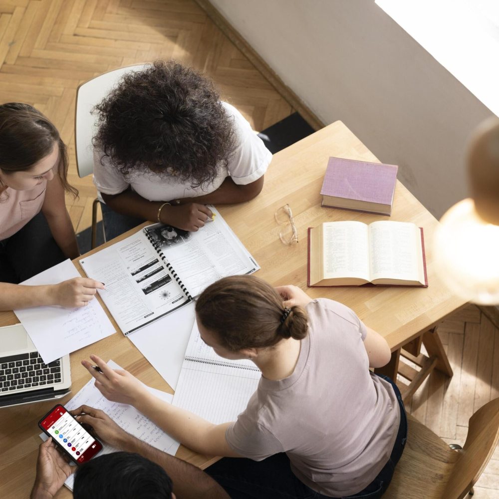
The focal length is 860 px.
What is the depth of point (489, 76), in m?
2.408
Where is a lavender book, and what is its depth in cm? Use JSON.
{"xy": [359, 185], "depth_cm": 217.2}
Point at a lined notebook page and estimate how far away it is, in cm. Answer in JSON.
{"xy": [213, 382], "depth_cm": 197.8}
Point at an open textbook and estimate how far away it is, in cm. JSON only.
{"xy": [165, 269], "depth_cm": 213.5}
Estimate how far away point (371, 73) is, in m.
2.772
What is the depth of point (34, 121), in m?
2.079
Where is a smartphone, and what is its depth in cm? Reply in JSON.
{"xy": [69, 434], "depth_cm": 190.5}
